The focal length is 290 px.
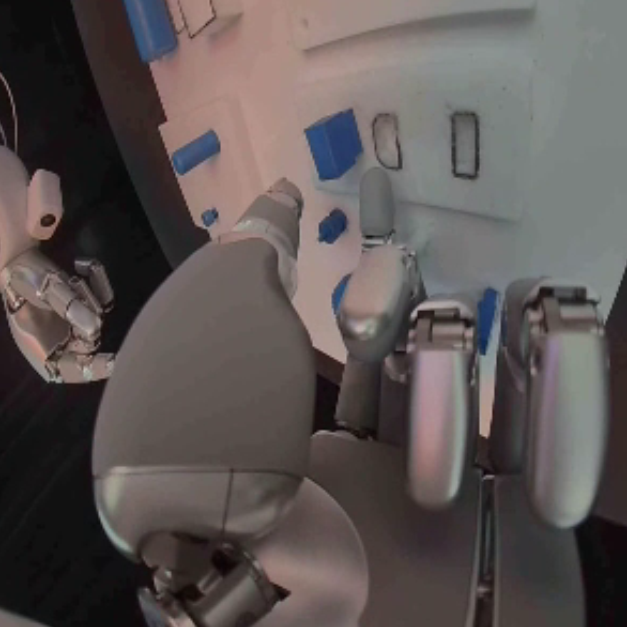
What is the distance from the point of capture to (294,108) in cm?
15.3

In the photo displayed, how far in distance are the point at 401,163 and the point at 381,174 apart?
0.033ft

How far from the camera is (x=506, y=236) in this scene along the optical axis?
11.6cm

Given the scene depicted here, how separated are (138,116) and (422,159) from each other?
1.153 ft

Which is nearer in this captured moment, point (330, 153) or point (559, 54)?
point (559, 54)

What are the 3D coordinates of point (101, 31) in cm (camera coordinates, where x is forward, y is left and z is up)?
(24.7, 28.5, 28.2)

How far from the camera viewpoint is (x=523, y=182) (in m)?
0.093

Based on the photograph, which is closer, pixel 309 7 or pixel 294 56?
pixel 309 7

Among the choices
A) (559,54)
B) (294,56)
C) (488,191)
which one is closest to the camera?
(559,54)

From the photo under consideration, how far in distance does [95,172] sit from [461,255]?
0.752 meters

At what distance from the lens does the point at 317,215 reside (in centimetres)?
19.4

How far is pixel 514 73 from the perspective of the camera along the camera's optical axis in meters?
0.073

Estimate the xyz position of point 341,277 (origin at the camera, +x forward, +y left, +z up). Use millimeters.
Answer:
(215, -21, 21)

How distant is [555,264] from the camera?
105 mm

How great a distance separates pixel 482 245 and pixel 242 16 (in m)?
0.173

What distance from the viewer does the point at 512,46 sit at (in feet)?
0.233

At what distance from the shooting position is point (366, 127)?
0.125 meters

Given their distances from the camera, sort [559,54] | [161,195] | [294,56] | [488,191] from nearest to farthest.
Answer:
[559,54] → [488,191] → [294,56] → [161,195]

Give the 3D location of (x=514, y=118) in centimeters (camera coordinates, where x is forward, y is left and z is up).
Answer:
(8.2, -7.5, 5.6)

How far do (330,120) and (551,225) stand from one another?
0.105 m

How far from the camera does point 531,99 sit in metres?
0.077

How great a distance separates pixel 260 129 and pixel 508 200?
156 millimetres
